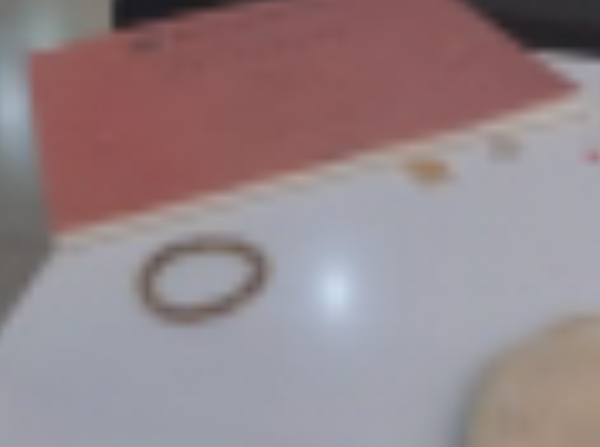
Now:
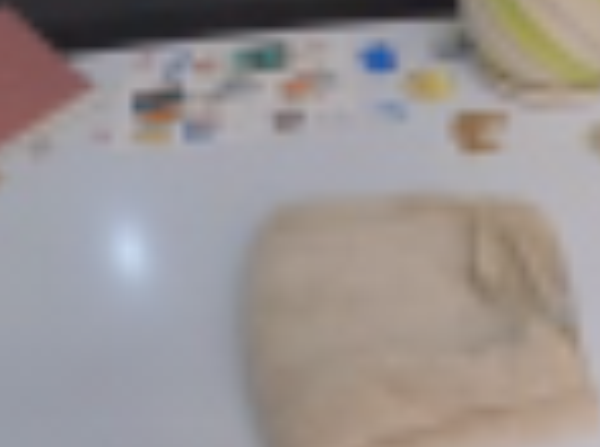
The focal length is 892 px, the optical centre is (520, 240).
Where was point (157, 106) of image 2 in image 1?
out of view
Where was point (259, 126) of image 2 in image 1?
out of view
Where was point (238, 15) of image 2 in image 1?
out of view
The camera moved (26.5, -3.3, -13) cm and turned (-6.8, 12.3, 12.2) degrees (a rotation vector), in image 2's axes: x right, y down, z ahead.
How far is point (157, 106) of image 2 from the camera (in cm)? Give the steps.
Match in image 1: out of view, so can't triangulate
Depth by eye: about 74.6 cm
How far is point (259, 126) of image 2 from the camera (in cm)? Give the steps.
Match in image 1: out of view, so can't triangulate
Depth by eye: about 73.5 cm
